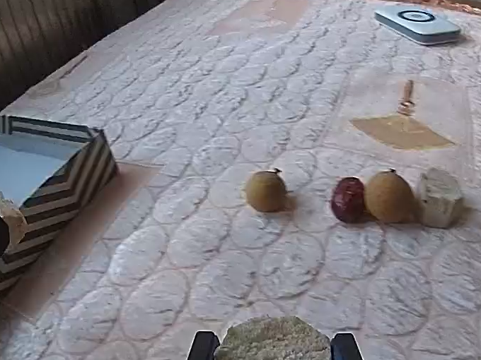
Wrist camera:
Can you confirm whether the brown fruit at (266, 190) is narrower than 1 cm? Write 1 for yes and 0 for no. Answer: 0
Could you check if the pale chunk is to the left or right of the red date in this image? Answer: right
Horizontally in the photo, is the path from the pale chunk to the brown fruit at (266, 190) to the right or to the left? Answer: left
